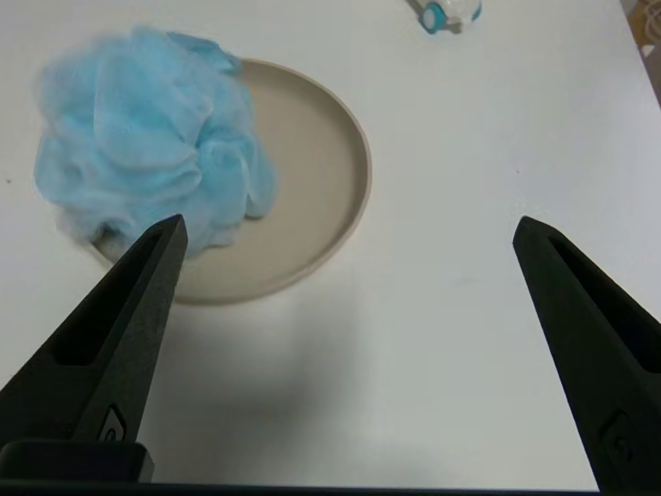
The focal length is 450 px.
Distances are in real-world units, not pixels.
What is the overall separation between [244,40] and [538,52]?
295mm

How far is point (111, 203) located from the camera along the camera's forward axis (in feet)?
0.761

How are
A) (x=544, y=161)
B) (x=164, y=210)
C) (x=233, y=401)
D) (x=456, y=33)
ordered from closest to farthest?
(x=164, y=210) → (x=233, y=401) → (x=544, y=161) → (x=456, y=33)

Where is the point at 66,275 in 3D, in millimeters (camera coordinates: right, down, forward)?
(-174, 18, 286)

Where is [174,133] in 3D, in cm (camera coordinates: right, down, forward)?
(-7.9, -5.8, 22.5)

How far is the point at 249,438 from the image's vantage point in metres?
0.255

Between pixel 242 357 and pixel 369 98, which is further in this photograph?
pixel 369 98

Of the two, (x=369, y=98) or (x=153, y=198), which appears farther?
(x=369, y=98)

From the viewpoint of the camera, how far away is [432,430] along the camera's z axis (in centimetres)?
27.1

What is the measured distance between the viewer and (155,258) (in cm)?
10.6

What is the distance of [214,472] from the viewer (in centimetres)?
24.3

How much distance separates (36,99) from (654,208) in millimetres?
517

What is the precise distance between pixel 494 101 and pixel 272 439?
0.348m

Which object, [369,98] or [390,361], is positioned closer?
[390,361]

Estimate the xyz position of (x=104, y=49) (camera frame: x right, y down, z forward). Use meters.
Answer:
(-0.114, -0.100, 0.221)

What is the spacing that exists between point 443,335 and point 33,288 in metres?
0.270

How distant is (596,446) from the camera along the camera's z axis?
0.299 feet

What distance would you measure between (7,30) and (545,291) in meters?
0.487

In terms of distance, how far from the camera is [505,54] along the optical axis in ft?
1.497

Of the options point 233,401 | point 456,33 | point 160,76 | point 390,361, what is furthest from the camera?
point 456,33

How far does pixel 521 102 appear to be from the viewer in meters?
0.425

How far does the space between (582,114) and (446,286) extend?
24.1cm

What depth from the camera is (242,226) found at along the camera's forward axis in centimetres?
31.7
